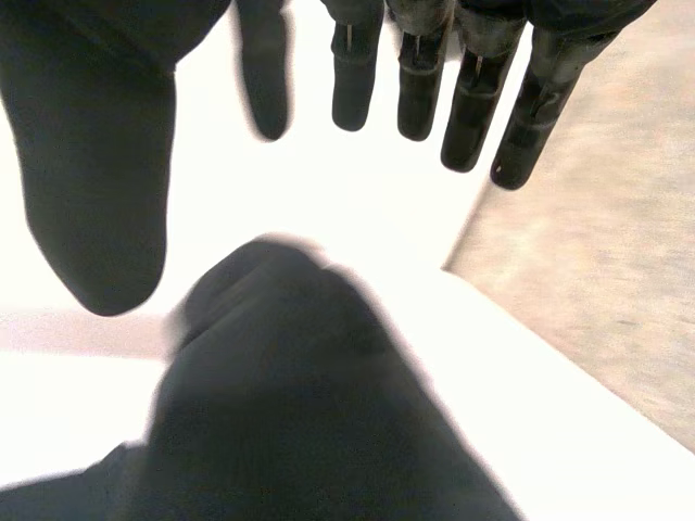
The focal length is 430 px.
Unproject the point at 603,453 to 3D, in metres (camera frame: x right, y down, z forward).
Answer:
(0.290, 0.219, 0.473)

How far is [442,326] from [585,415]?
215 mm

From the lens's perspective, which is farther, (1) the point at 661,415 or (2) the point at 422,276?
(2) the point at 422,276

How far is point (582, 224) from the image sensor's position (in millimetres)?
702

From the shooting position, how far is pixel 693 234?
572mm

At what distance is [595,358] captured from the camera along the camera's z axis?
65.3 centimetres

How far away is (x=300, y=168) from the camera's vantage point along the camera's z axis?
2.274ft

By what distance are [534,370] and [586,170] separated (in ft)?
1.139

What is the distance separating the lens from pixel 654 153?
2.055 ft

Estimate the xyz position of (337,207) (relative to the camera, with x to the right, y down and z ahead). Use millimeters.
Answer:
(-11, -86, 753)

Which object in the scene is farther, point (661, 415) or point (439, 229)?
point (439, 229)

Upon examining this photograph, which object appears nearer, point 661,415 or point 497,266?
point 661,415

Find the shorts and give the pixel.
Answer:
(316, 413)

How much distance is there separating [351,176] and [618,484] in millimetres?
550

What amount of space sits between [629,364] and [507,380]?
20.7cm

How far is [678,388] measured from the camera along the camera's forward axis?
0.563 meters

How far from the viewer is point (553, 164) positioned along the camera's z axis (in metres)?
0.761

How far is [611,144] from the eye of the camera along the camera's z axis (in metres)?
0.679
